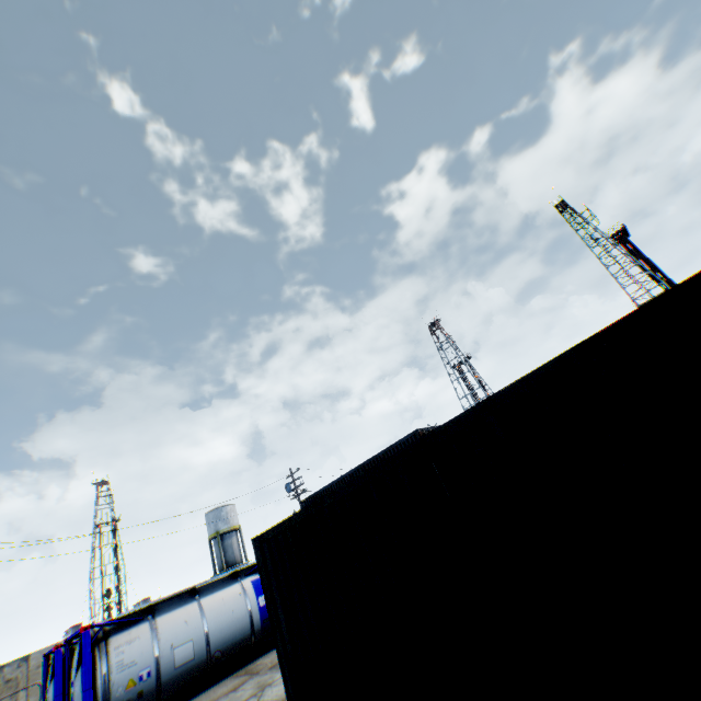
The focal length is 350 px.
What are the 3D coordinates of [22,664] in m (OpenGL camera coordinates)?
(-18.21, -17.42, -19.45)

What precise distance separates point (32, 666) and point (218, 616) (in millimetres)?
17228

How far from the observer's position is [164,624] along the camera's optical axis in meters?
11.4

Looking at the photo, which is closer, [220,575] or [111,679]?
[111,679]

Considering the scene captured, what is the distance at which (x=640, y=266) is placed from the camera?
51.9 meters

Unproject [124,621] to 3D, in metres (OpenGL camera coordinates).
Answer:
(-7.05, -8.45, -10.93)

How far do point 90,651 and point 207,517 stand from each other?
41910mm

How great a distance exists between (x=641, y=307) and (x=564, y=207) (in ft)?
220

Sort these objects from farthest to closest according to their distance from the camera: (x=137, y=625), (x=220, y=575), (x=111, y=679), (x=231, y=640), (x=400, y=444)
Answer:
(x=400, y=444) → (x=220, y=575) → (x=231, y=640) → (x=137, y=625) → (x=111, y=679)

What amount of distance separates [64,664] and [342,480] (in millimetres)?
14728

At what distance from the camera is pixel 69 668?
11359 mm

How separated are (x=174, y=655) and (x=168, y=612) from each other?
1212 mm

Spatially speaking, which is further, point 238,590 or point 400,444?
point 400,444

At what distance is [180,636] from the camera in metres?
11.4

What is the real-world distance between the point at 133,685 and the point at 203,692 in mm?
2156

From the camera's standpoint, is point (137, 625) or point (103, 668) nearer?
point (103, 668)

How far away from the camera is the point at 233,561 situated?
45.3 metres

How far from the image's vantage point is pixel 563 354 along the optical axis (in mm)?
3520

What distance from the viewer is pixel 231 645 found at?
12.2 metres

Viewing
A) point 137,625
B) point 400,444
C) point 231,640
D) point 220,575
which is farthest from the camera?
point 400,444

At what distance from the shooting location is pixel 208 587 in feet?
42.7

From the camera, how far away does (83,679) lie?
31.5ft

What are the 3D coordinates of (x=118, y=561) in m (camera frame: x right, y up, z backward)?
(-50.02, -45.53, -75.69)
